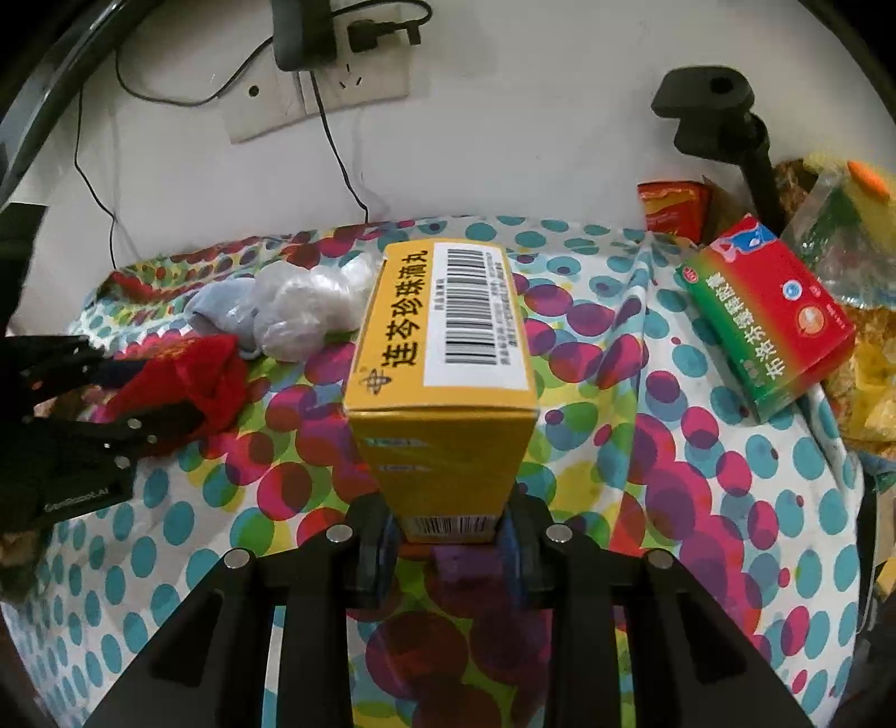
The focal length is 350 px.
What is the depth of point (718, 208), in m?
0.197
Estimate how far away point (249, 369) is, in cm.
18.5
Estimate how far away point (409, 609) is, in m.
0.100
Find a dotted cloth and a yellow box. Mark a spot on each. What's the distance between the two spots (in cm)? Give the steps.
Dotted cloth: at (648, 451), depth ≈ 12.8 cm
Yellow box: at (440, 390), depth ≈ 4.9 cm
Offset across the image ≈ 9.2 cm
Depth offset = 12.8 - 4.9 = 7.9 cm
Straight-line distance = √(offset across the image² + depth offset²) = √(9.2² + 7.9²) = 12.1 cm
